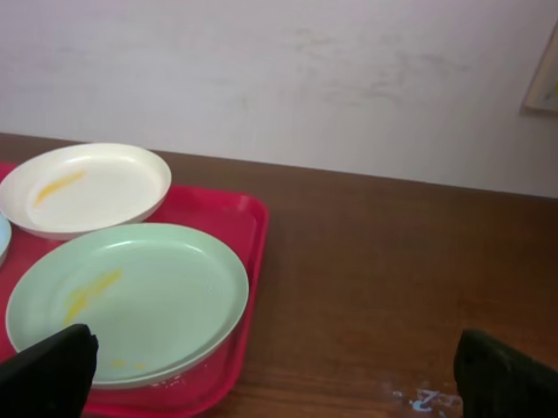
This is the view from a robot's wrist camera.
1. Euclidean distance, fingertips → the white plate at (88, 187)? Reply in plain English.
About 44 centimetres straight-line.
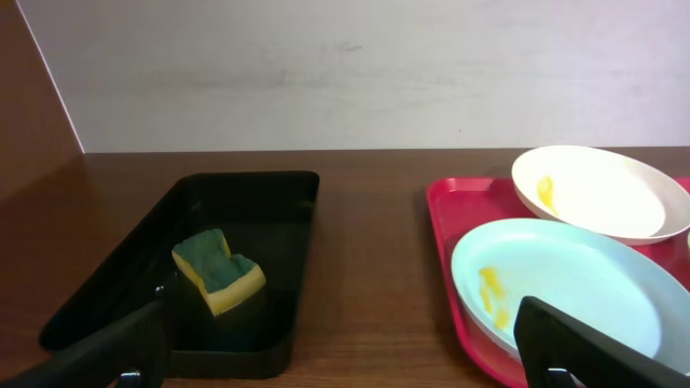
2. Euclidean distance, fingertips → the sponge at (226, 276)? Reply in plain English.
About 25 centimetres straight-line.
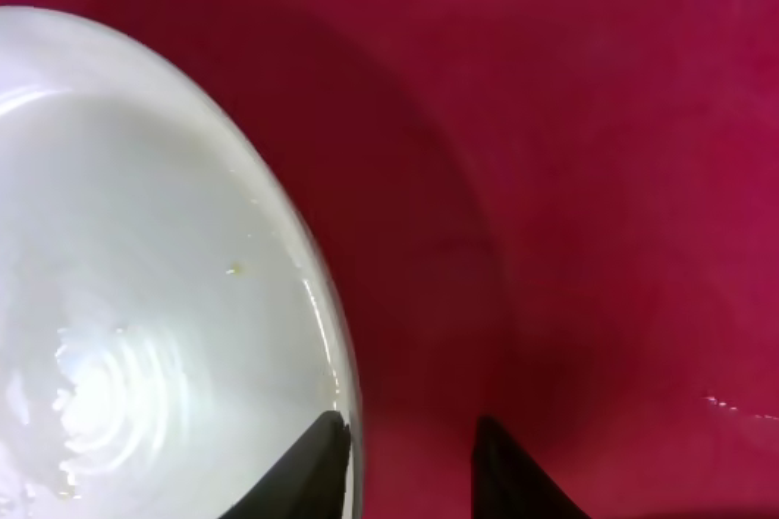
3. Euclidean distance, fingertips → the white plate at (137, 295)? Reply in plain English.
About 7 centimetres straight-line.
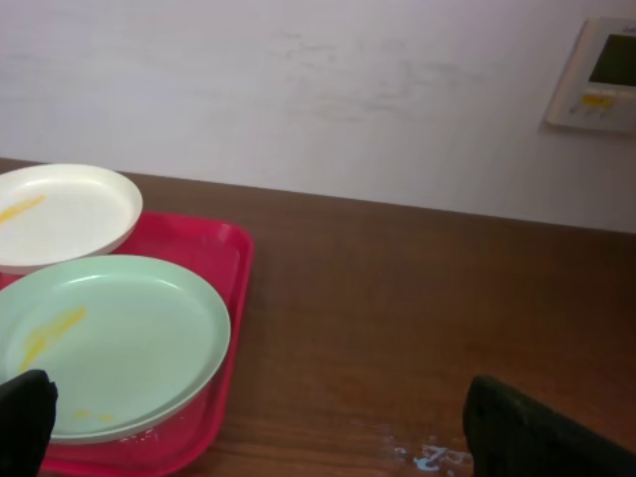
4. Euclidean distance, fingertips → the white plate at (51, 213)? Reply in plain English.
About 44 centimetres straight-line.
